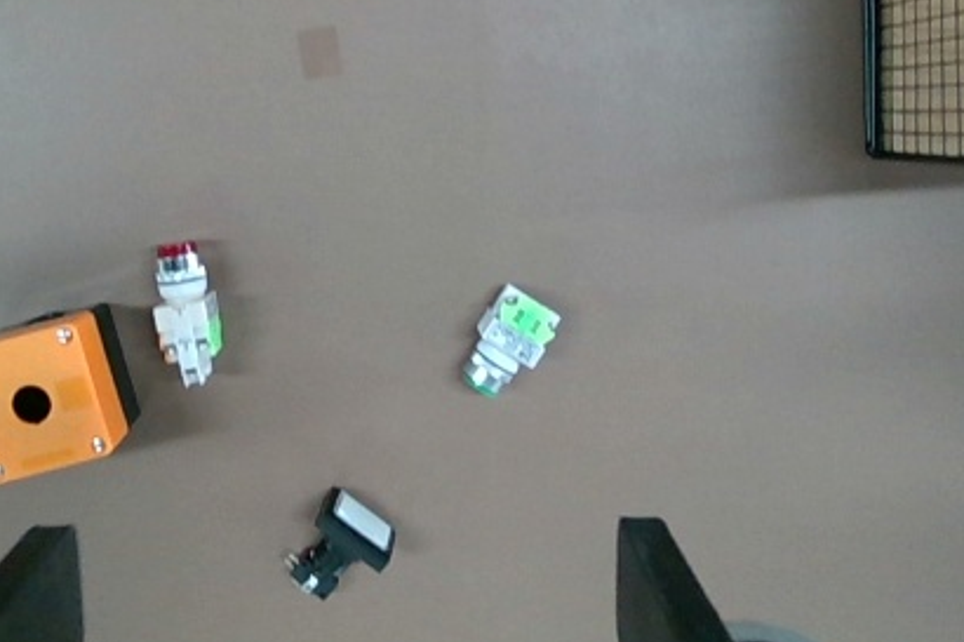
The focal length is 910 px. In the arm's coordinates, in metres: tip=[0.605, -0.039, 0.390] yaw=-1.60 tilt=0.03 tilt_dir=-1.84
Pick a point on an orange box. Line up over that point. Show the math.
Orange box: pixel (45, 386)
Going straight down, the gripper lands at: (377, 238)
Error right in the image ≈ -0.183 m
Error up in the image ≈ -0.069 m
Image right, in the arm's axes = (cos(yaw), sin(yaw)) = (cos(-1.60), sin(-1.60)) = (-0.029, -1.000)
Image up, in the arm's axes = (-sin(yaw), cos(yaw)) = (1.000, -0.029)
Move = error right × image right + error up × image up = -0.183 × (-0.029, -1.000) + (-0.069) × (1.000, -0.029) = (-0.064, 0.185) m
Goal = tip + move = (0.605, -0.039) + (-0.064, 0.185) = (0.541, 0.146) m
Distance to move = √((-0.064)² + 0.185²) = 0.196 m
Lined up before moving (within 0.02 m)? 0.196 ≥ 0.02, so no
